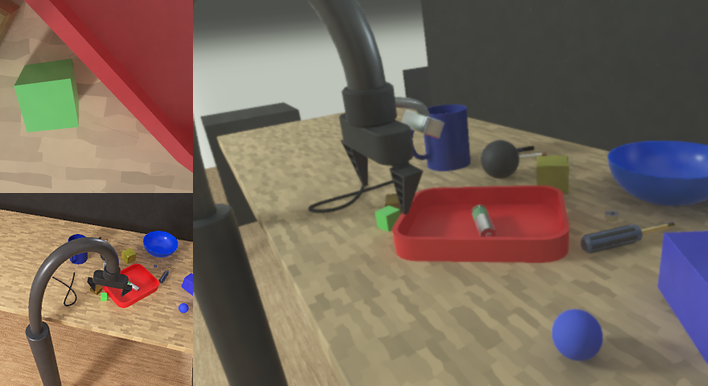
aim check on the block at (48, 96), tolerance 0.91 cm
No
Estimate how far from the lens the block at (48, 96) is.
11 cm
